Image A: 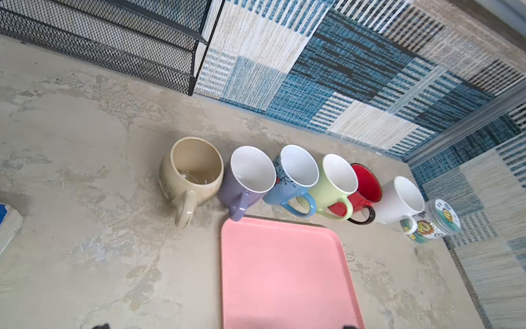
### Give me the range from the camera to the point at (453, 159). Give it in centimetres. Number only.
83.6

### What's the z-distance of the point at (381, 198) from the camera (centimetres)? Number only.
58.1

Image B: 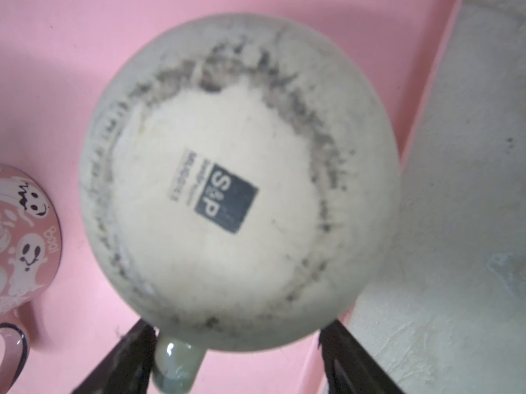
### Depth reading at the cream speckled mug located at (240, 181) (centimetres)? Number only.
5.1

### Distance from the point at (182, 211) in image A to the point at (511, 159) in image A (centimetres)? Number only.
84.0

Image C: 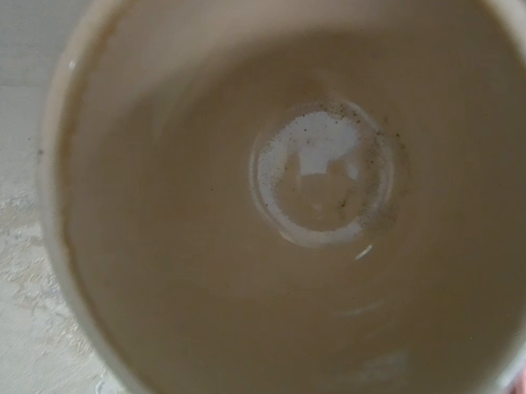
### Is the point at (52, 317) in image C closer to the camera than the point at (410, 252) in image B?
Nope.

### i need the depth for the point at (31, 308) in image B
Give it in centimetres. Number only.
15.3

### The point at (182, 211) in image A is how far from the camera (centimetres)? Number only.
32.5

